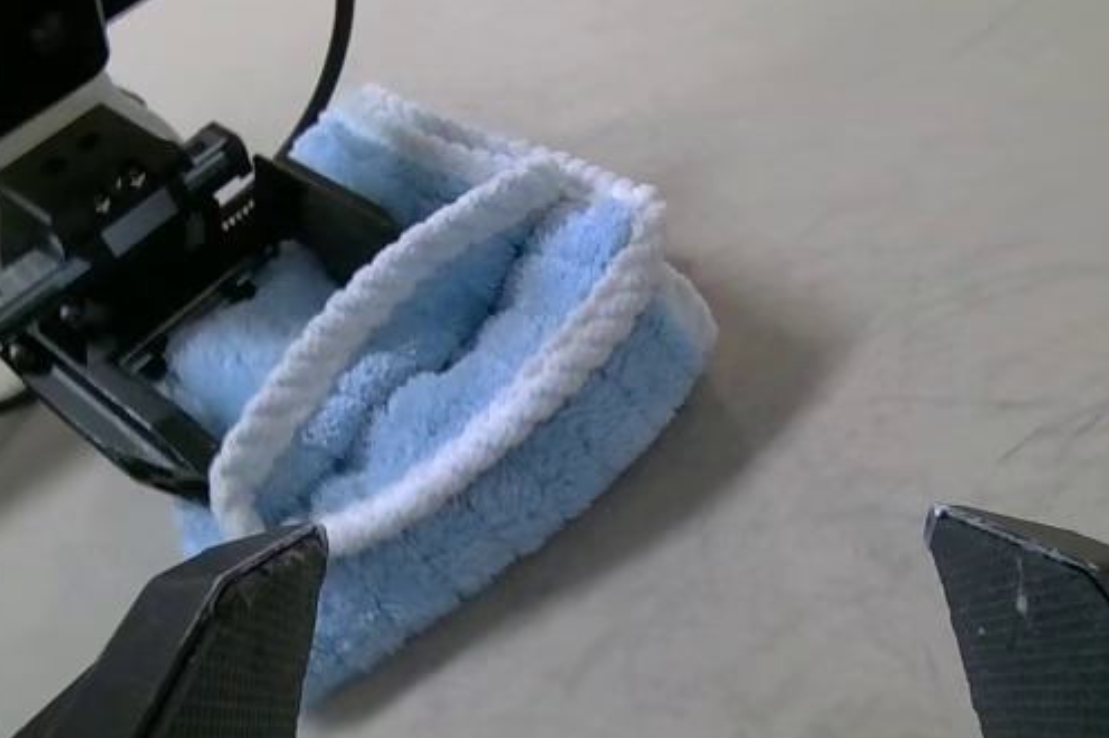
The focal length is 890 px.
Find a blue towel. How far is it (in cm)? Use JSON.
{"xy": [441, 405], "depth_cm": 17.2}
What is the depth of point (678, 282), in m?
0.176
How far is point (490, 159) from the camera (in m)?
0.201
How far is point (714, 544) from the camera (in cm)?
15.5
